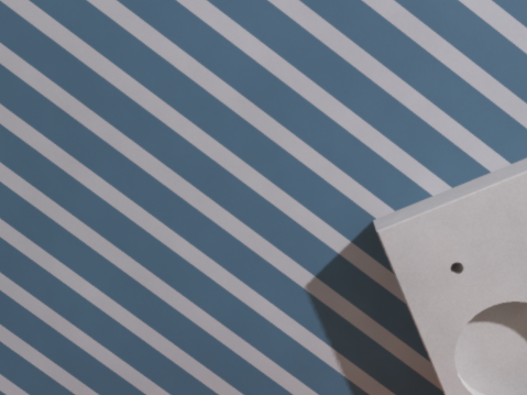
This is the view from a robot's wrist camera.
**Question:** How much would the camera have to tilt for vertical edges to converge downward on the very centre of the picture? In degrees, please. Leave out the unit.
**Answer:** 11

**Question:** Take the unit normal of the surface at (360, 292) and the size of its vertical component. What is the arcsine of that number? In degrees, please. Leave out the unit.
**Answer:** 90

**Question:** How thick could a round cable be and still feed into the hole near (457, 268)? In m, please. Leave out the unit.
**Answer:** 0.005

